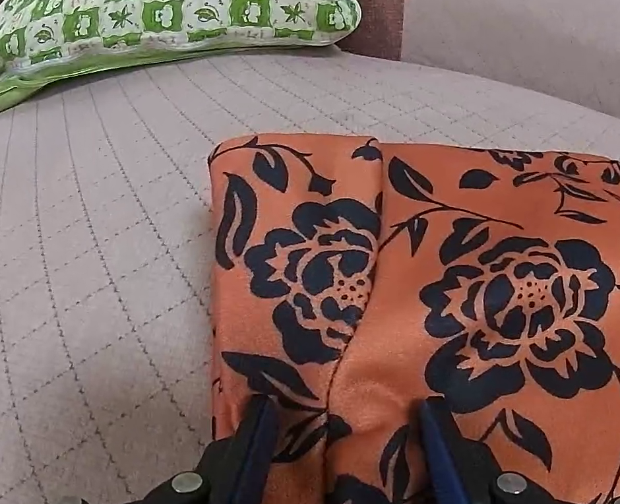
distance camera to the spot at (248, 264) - 14.6 centimeters
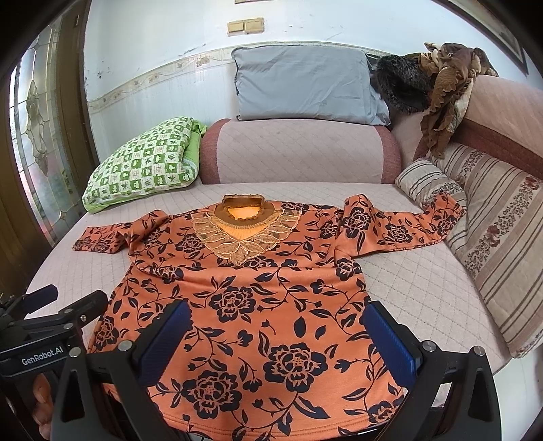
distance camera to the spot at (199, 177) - 76.4 centimeters
